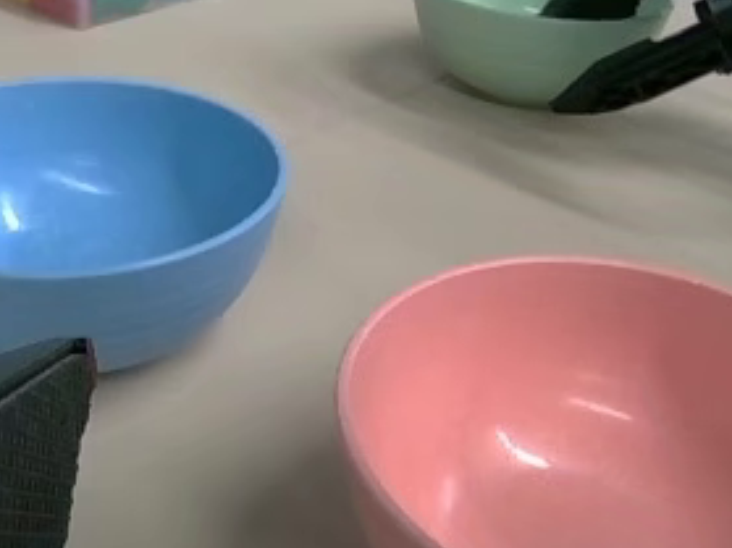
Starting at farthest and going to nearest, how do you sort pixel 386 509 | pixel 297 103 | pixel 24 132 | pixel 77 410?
1. pixel 297 103
2. pixel 24 132
3. pixel 386 509
4. pixel 77 410

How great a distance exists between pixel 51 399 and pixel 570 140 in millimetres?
419

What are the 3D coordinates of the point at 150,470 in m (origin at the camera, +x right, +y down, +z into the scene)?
(-0.057, 0.052, 0.275)

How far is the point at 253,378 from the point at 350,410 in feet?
0.304

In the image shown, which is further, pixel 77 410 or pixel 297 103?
pixel 297 103

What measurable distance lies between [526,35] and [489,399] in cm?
24.0

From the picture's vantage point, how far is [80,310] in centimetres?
26.9

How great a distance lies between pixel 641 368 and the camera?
290 mm

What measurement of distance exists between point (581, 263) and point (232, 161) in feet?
0.403

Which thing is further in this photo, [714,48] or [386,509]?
[714,48]

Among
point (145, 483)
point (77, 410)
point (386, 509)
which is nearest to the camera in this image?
point (77, 410)

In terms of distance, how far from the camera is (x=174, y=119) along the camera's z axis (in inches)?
14.20

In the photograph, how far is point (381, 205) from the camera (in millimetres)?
416

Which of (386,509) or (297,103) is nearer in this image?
(386,509)

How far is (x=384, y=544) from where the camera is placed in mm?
208

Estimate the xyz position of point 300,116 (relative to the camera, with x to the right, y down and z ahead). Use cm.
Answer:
(-3.1, -7.4, 49.1)

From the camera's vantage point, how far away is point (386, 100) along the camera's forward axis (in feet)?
1.683

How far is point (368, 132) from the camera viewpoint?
0.480 m

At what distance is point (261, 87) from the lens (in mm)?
519

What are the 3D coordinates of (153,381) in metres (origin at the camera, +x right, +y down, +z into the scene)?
(-0.062, 0.032, 0.306)

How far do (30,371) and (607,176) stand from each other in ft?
1.285

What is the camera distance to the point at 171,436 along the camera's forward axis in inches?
11.28

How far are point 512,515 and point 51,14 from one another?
0.443 meters
